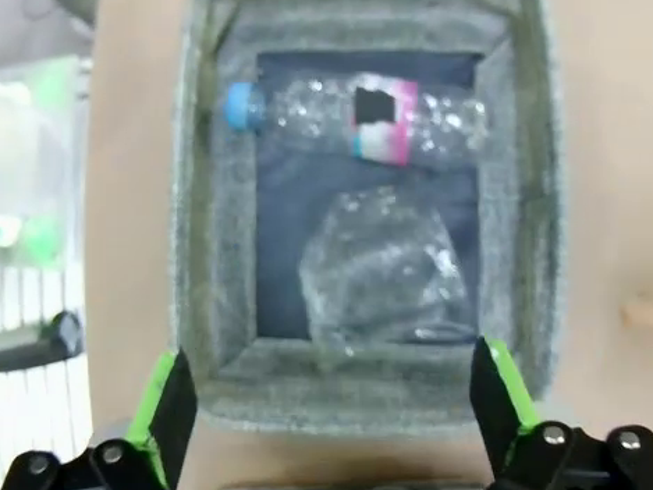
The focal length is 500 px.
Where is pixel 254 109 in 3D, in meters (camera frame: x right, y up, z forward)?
(-0.049, 0.092, 0.335)

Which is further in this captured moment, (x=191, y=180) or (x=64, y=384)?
(x=64, y=384)

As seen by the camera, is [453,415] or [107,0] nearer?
[453,415]

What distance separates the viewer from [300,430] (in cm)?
27.4

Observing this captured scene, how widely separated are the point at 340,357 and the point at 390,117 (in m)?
0.16

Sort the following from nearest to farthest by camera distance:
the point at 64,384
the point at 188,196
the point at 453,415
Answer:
the point at 453,415
the point at 188,196
the point at 64,384

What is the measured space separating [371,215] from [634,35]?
273 mm

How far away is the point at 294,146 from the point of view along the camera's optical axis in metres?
0.35

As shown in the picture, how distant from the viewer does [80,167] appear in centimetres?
51.4

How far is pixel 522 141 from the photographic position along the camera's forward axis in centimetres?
32.4

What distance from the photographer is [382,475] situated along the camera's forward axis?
1.137 ft

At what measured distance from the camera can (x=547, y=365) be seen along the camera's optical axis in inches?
10.60

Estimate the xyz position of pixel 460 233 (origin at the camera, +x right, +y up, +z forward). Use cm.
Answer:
(9.2, 0.8, 34.4)

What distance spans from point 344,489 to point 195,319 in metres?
0.16

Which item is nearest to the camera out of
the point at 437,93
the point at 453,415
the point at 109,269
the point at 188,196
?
the point at 453,415

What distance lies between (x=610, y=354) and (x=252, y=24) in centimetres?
36.5

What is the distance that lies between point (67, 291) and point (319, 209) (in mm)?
322

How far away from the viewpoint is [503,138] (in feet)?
1.10

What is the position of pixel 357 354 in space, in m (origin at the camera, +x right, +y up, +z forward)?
(0.021, -0.074, 0.342)

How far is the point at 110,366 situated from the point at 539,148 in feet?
1.12

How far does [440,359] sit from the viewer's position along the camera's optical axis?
0.34m

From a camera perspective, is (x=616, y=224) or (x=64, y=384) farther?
(x=64, y=384)

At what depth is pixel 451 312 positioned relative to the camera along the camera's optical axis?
0.34 meters
